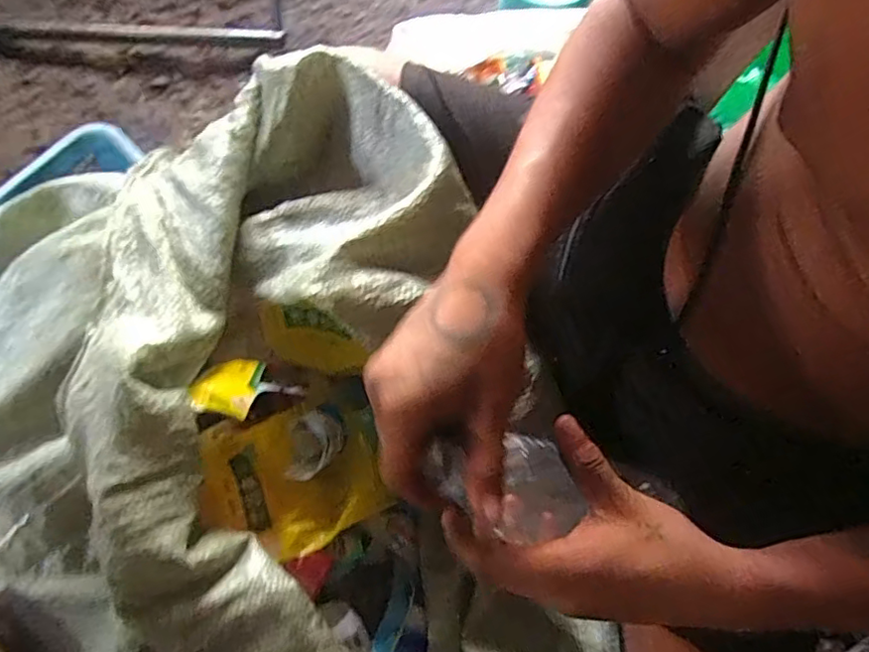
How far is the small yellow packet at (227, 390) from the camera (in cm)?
49.8
